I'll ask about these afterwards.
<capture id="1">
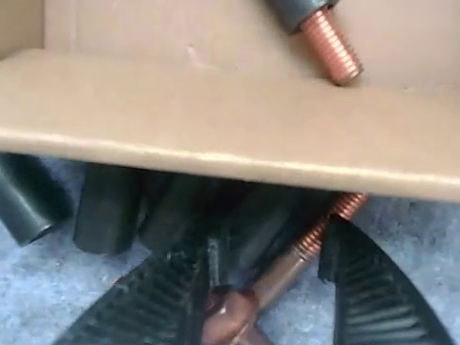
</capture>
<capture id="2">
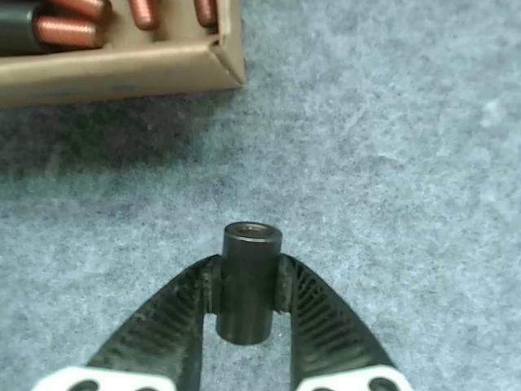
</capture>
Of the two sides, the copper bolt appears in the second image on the left.
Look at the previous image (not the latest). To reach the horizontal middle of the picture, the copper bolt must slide left.
